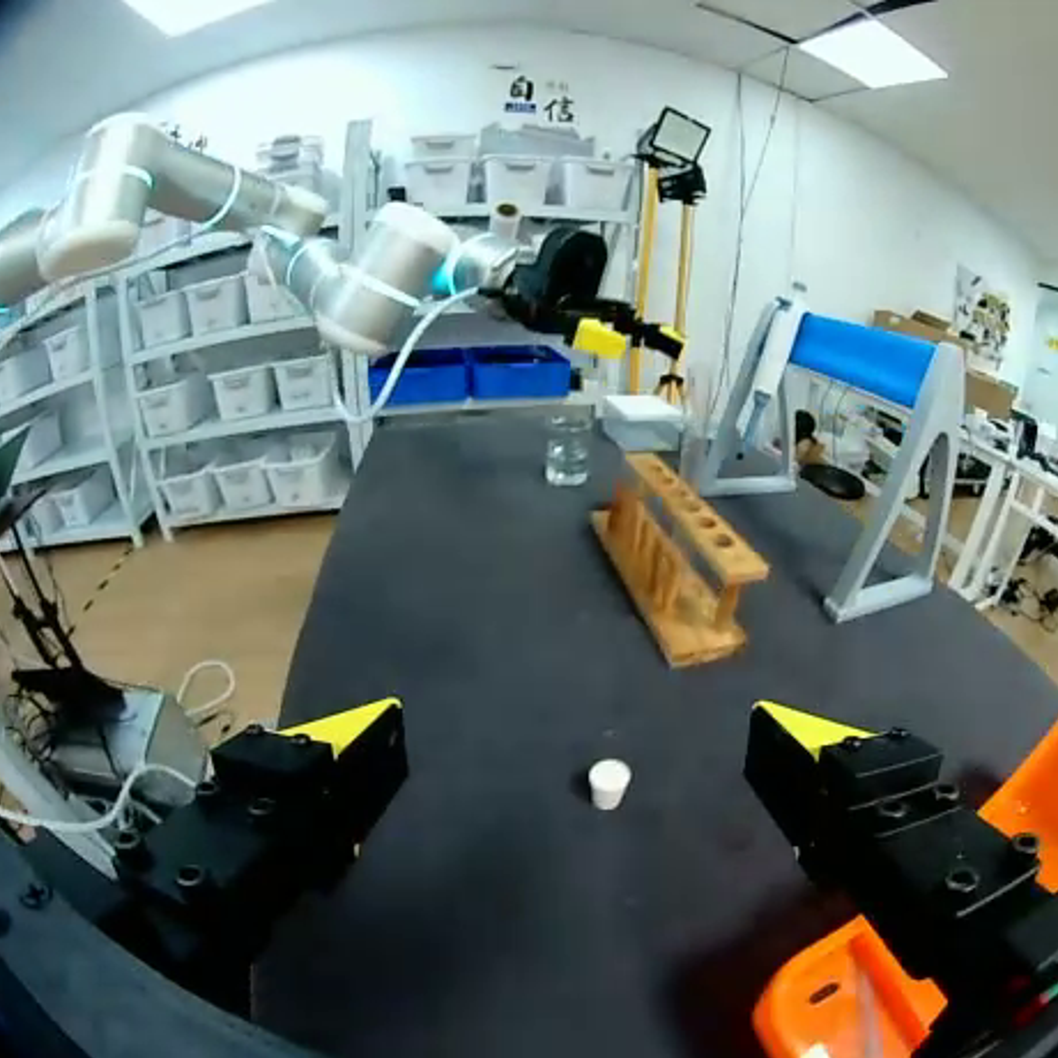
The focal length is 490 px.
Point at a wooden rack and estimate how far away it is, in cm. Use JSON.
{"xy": [686, 610], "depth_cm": 40.5}
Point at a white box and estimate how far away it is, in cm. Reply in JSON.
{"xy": [240, 389], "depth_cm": 166.2}
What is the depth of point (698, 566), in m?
0.49
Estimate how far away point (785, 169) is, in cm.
217.8
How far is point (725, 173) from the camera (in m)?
2.14
